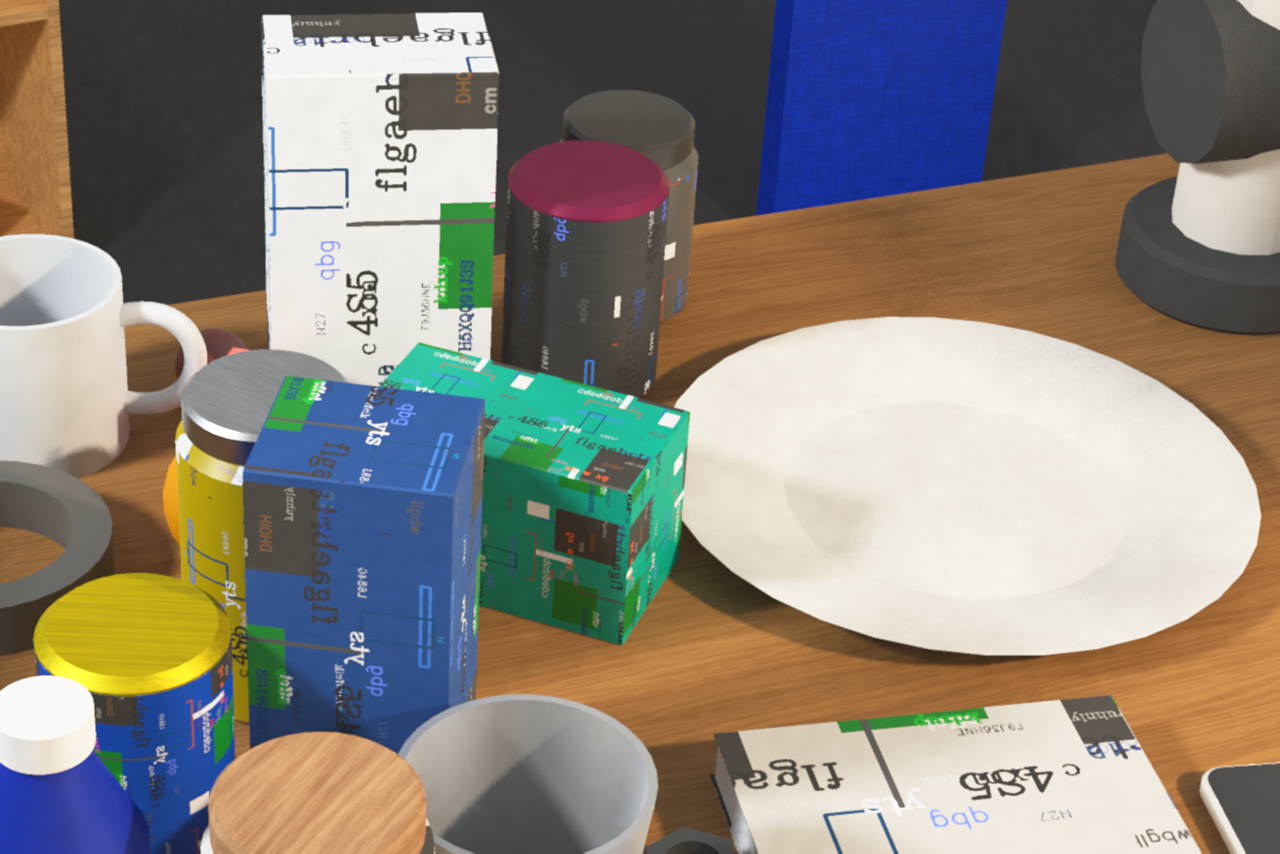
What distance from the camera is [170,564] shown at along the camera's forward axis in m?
1.15

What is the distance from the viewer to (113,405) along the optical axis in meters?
1.20

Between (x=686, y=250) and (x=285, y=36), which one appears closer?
(x=285, y=36)

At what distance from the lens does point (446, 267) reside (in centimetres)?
120.5

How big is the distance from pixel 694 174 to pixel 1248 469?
0.30 metres

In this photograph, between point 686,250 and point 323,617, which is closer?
point 323,617

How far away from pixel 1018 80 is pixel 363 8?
2.656 feet

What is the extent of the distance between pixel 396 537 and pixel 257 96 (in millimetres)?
2300

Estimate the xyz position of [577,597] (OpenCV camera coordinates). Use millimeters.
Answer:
(-26, 70, 1118)

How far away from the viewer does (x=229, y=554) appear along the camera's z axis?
1.02 m

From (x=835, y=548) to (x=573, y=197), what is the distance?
0.646ft

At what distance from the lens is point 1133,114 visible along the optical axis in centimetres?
322.8

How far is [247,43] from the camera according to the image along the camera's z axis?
3.25m

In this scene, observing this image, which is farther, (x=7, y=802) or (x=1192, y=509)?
(x=1192, y=509)

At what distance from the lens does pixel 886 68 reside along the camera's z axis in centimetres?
283.1

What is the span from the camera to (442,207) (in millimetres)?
1188

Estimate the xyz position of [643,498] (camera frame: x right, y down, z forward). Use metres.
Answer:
(0.001, 0.029, 1.098)
